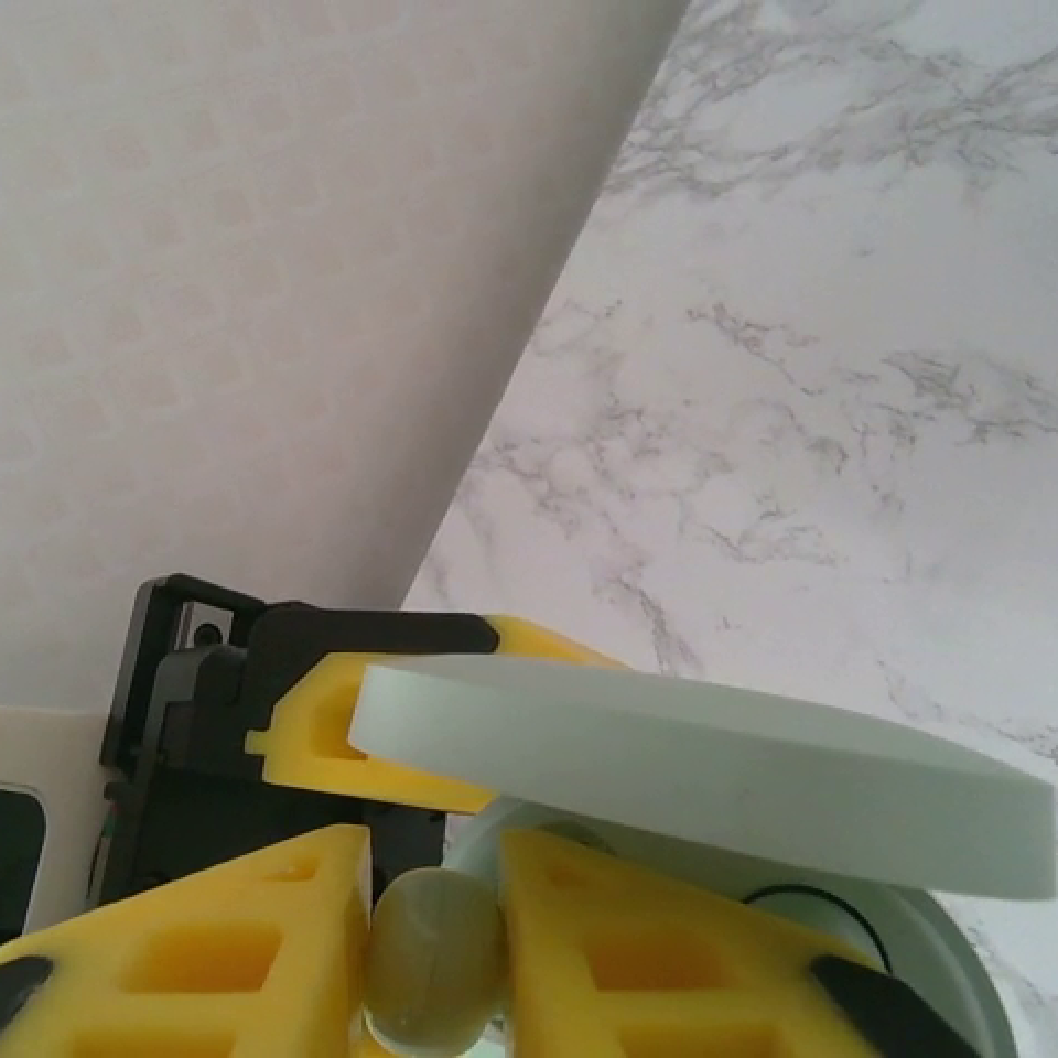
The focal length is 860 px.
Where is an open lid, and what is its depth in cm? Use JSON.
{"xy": [706, 772], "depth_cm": 5.5}
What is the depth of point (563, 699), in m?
0.06
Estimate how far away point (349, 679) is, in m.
0.12
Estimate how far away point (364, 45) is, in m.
0.59
